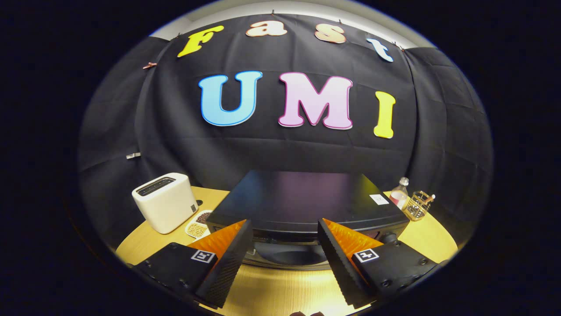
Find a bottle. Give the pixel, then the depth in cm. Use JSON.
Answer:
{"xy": [399, 193], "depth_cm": 32.7}

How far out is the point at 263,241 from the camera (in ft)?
0.532

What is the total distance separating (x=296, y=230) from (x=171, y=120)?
797 millimetres

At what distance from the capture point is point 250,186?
0.907 ft

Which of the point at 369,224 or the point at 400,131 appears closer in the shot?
the point at 369,224

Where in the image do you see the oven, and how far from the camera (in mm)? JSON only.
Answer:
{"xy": [307, 204], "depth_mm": 220}

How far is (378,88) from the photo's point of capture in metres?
0.568

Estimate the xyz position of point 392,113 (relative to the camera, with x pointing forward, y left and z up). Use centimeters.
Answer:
(61.3, -62.7, 34.0)

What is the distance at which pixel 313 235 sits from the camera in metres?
0.155

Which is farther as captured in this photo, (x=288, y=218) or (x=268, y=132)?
(x=268, y=132)

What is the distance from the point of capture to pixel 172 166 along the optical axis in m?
0.619

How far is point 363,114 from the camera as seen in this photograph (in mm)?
617

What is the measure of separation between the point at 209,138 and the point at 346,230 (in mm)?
677

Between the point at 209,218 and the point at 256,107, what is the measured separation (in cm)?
55.9

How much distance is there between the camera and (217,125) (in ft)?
1.935

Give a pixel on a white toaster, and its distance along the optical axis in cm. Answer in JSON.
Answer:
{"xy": [165, 202], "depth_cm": 28.5}

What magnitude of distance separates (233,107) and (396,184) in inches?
44.26

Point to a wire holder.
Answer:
(418, 205)

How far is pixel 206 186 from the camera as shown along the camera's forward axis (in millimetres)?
673

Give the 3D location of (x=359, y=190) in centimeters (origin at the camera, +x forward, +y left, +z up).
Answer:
(25.9, -15.0, -6.2)

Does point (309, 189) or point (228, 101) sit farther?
point (228, 101)

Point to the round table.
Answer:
(434, 239)
